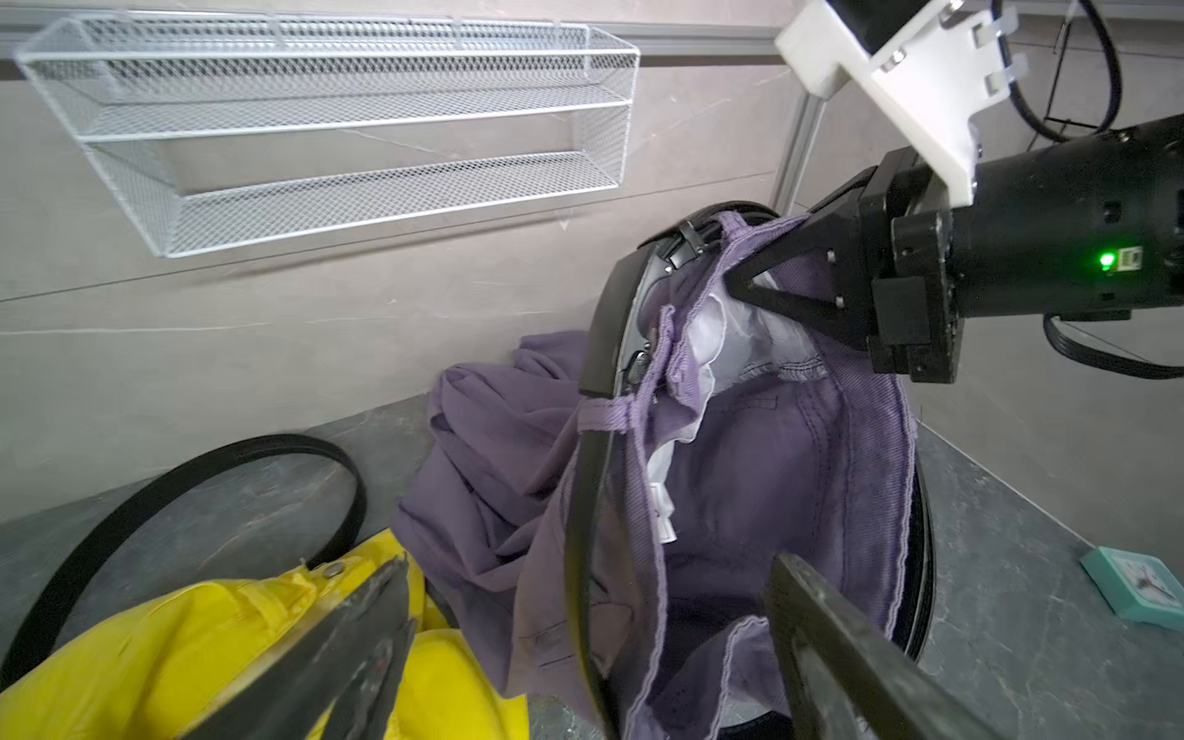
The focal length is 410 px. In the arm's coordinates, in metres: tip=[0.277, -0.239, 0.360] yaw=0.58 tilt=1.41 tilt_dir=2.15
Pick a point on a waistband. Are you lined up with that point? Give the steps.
Waistband: pixel (874, 432)
Where the gripper would land if lowered straight down: below the image
Gap right in the image ≈ 0.146 m
Gap up in the image ≈ 0.100 m
Image right, in the arm's axes = (cos(yaw), sin(yaw)) = (cos(0.58), sin(0.58)) = (0.836, 0.548)
Image up, in the arm's axes = (-sin(yaw), cos(yaw)) = (-0.548, 0.836)
Move = gap right * image right + gap up * image up = 0.146 * (0.836, 0.548) + 0.100 * (-0.548, 0.836) = (0.067, 0.164) m
New position = tip + move = (0.277, -0.239) + (0.067, 0.164) = (0.344, -0.075) m
Length of the move = sqrt(0.067^2 + 0.164^2) = 0.177 m
Lined up (within 0.02 m)? 0.177 >= 0.02, so no
